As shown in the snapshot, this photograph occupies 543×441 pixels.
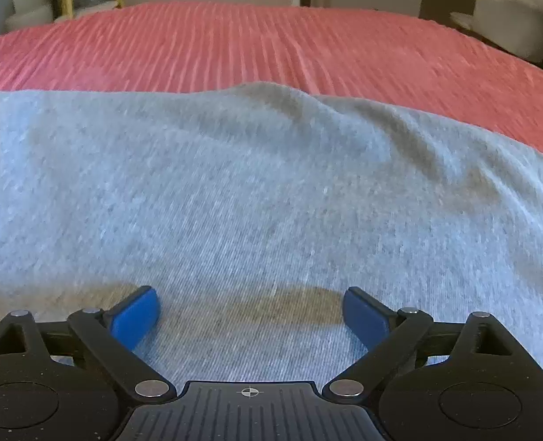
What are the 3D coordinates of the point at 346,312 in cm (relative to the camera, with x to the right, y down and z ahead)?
(3.3, 4.0, 13.8)

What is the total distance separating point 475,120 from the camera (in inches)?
11.89

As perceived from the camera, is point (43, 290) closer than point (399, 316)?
No

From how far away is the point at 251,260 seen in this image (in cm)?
16.2

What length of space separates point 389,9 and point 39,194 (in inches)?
58.29

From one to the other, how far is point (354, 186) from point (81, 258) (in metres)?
0.160

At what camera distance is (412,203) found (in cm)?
18.9

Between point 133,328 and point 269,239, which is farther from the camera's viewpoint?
point 269,239

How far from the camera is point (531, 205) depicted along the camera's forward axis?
0.195 metres

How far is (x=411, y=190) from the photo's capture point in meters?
0.194

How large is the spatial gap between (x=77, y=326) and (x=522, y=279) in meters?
0.228

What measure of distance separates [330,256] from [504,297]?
0.110m

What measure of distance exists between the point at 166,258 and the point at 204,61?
27.5cm

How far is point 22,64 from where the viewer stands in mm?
354

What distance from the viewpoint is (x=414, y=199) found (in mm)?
190

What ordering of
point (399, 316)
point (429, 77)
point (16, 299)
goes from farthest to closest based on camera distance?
point (429, 77)
point (16, 299)
point (399, 316)

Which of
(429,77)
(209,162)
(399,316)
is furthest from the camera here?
(429,77)

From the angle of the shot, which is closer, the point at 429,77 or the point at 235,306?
the point at 235,306

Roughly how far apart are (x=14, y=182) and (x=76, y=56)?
0.301 meters

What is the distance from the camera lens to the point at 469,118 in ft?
0.993

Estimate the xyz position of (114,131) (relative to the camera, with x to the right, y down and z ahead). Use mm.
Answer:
(-111, -64, 210)

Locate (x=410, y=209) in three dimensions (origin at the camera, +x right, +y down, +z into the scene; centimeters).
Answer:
(8.3, -0.6, 18.7)

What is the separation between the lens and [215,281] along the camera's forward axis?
0.505 feet
